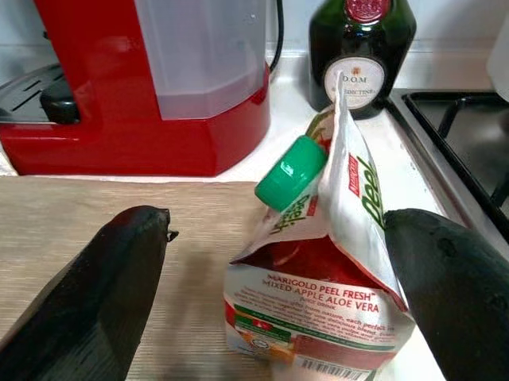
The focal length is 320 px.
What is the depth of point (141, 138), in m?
0.24
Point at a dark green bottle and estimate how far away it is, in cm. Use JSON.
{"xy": [359, 37], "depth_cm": 28.6}
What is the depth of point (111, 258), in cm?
6.8
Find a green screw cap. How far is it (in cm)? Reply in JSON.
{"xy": [305, 159], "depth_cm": 11.3}
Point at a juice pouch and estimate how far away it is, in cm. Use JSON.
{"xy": [313, 301], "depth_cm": 10.3}
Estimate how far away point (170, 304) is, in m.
0.17
